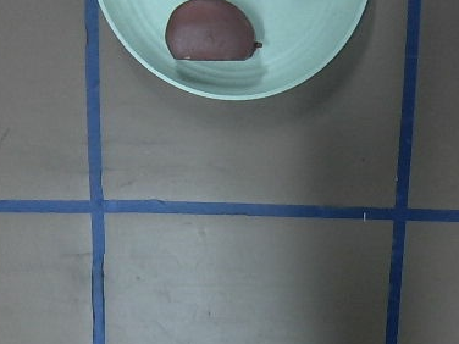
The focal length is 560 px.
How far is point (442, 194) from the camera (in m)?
0.455
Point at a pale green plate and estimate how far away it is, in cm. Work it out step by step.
Position in the image: (303, 7)
Edge pixels: (108, 20), (359, 20)
Span in the image = 359 - 108 = 251 px
Actual span: about 17.9 cm
Depth = focal length * actual span / span in the image = 560 * 17.9 / 251 = 39.9 cm
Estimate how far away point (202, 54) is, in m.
0.394
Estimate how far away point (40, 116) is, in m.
0.435
